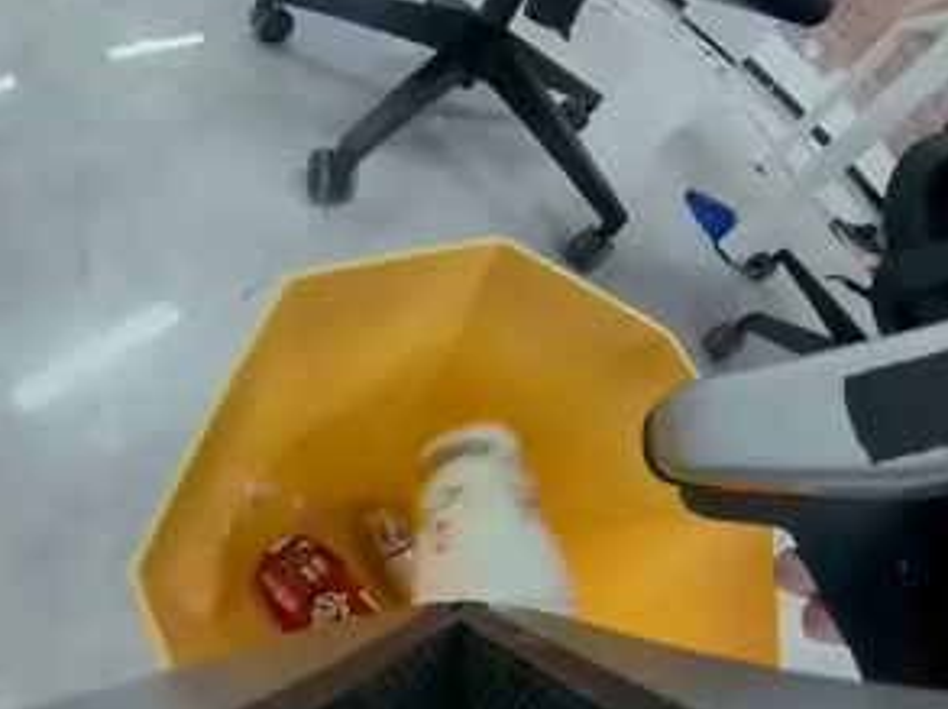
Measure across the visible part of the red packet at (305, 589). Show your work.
Physical size ≈ 6.2 cm
Edges: (272, 610), (344, 566)
Apparent size = √((344 − 272)² + (610 − 566)²) = 84 px
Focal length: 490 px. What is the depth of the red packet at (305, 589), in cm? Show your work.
Distance = focal length × physical size ÷ apparent size = 490 × 6.2 ÷ 84 = 36.2 cm
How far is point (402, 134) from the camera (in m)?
0.68
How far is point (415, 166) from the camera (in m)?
0.66
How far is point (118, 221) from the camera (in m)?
0.43
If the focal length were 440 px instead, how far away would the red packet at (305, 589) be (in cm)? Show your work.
Distance = focal length × physical size ÷ apparent size = 440 × 6.2 ÷ 84 = 32.5 cm
